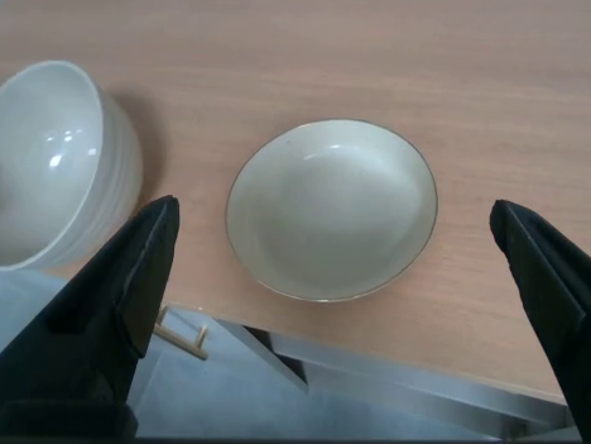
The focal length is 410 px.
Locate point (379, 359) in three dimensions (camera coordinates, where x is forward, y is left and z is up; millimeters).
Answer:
(255, -53, -86)

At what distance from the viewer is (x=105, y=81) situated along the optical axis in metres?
0.460

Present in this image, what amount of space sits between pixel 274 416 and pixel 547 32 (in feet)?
2.991

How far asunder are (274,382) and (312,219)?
0.794 meters

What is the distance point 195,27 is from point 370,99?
0.827 feet

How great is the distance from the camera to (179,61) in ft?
1.505

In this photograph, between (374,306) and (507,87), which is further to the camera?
(507,87)

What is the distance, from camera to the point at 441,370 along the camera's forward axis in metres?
0.245

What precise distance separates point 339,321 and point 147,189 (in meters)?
0.205

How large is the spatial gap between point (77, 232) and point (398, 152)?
232mm

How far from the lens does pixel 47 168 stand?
1.154 ft

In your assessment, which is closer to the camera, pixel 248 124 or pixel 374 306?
pixel 374 306

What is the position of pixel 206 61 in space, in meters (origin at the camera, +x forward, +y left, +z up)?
(0.451, 0.097, 0.175)

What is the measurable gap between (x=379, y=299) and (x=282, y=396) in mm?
804

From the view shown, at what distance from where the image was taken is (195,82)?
43.3cm

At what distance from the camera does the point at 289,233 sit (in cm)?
31.1

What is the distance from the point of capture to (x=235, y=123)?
0.389 meters

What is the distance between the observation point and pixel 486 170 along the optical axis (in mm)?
315

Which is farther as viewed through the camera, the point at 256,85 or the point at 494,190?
the point at 256,85

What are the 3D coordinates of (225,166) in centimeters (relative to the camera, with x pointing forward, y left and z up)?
(36.0, 6.0, 4.8)

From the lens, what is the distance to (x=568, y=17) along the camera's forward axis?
0.401 metres
